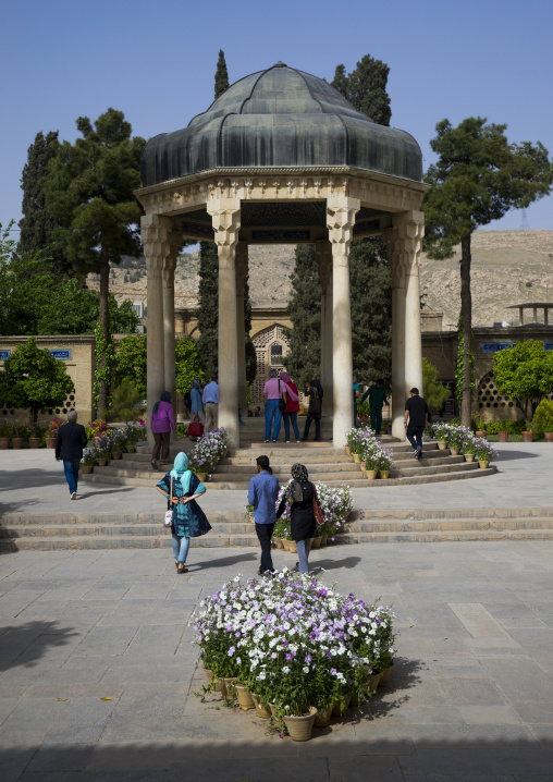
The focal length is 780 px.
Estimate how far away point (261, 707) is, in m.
5.219
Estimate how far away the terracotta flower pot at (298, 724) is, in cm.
488.7
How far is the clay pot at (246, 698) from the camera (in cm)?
535.2
